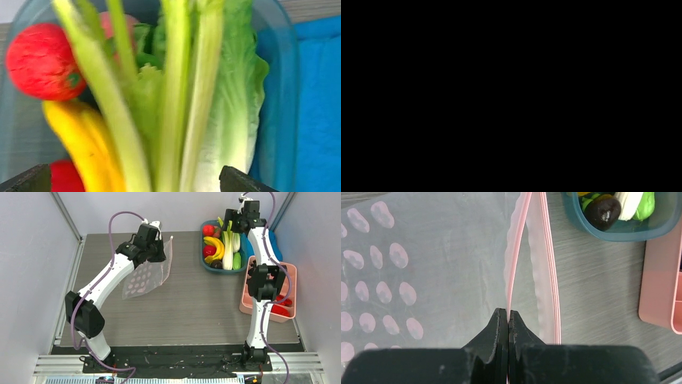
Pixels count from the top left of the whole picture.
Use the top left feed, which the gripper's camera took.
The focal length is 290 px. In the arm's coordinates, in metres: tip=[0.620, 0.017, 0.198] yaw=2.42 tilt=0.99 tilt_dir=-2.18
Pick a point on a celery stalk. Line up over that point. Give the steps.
Celery stalk: at (177, 85)
Going straight down, the gripper lands at: (147, 172)
Offset right in the image ≈ 0.021 m
Offset up in the image ≈ 0.053 m
Image right, in the arm's axes = (cos(yaw), sin(yaw)) = (cos(2.42), sin(2.42)) = (-0.751, 0.661)
Image up, in the arm's axes = (-sin(yaw), cos(yaw)) = (-0.661, -0.751)
Move = offset right × image right + offset up × image up = 0.021 × (-0.751, 0.661) + 0.053 × (-0.661, -0.751) = (-0.051, -0.026) m
Target = tip + move = (0.620, 0.017) + (-0.051, -0.026) = (0.569, -0.009) m
Distance to move = √((-0.051)² + (-0.026)²) = 0.057 m
Lined up before moving (within 0.02 m)? 0.057 ≥ 0.02, so no
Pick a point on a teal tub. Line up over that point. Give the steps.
Teal tub: at (279, 85)
Going straight down, the gripper lands at: (147, 172)
Offset right in the image ≈ 0.101 m
Offset up in the image ≈ 0.069 m
Image right, in the arm's axes = (cos(yaw), sin(yaw)) = (cos(2.42), sin(2.42)) = (-0.751, 0.661)
Image up, in the arm's axes = (-sin(yaw), cos(yaw)) = (-0.661, -0.751)
Move = offset right × image right + offset up × image up = 0.101 × (-0.751, 0.661) + 0.069 × (-0.661, -0.751) = (-0.121, 0.015) m
Target = tip + move = (0.620, 0.017) + (-0.121, 0.015) = (0.499, 0.032) m
Distance to move = √((-0.121)² + 0.015²) = 0.122 m
Lined up before moving (within 0.02 m)? 0.122 ≥ 0.02, so no
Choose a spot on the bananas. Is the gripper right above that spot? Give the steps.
Bananas: at (85, 168)
Going straight down, the gripper lands at: (147, 172)
Offset right in the image ≈ -0.057 m
Offset up in the image ≈ 0.002 m
Image right, in the arm's axes = (cos(yaw), sin(yaw)) = (cos(2.42), sin(2.42)) = (-0.751, 0.661)
Image up, in the arm's axes = (-sin(yaw), cos(yaw)) = (-0.661, -0.751)
Move = offset right × image right + offset up × image up = -0.057 × (-0.751, 0.661) + 0.002 × (-0.661, -0.751) = (0.041, -0.039) m
Target = tip + move = (0.620, 0.017) + (0.041, -0.039) = (0.661, -0.022) m
Distance to move = √(0.041² + (-0.039)²) = 0.057 m
Lined up (within 0.02 m)? 0.057 ≥ 0.02, so no
